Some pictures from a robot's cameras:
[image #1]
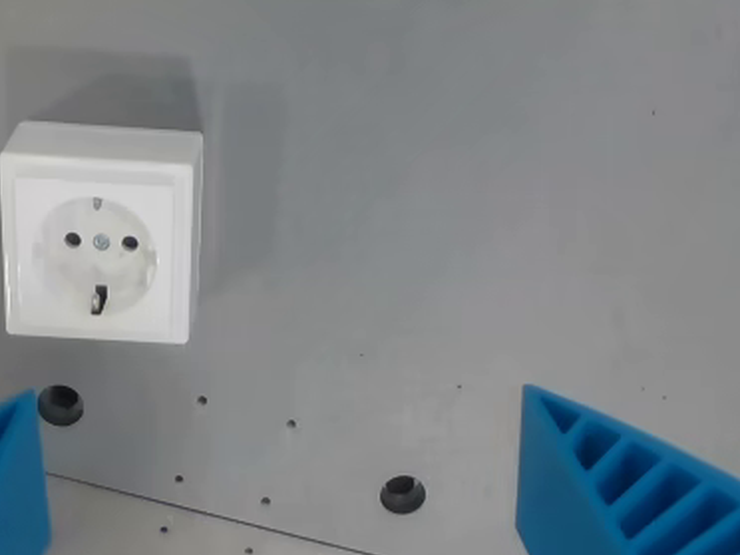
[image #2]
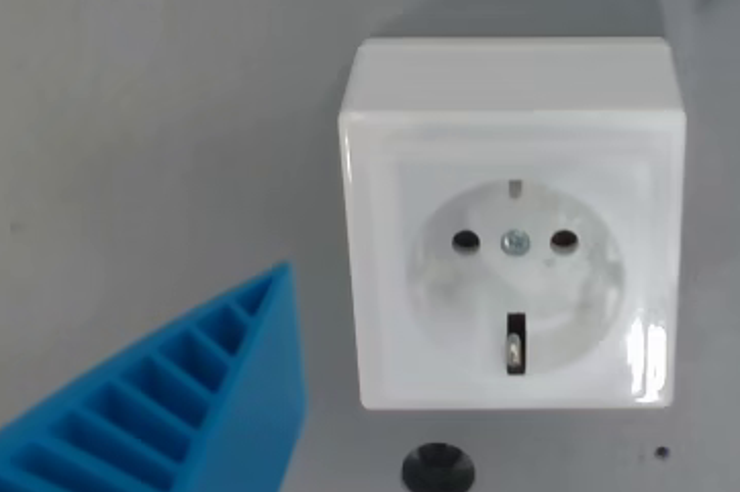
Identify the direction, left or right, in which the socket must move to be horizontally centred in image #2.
left

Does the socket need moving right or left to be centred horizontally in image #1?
right

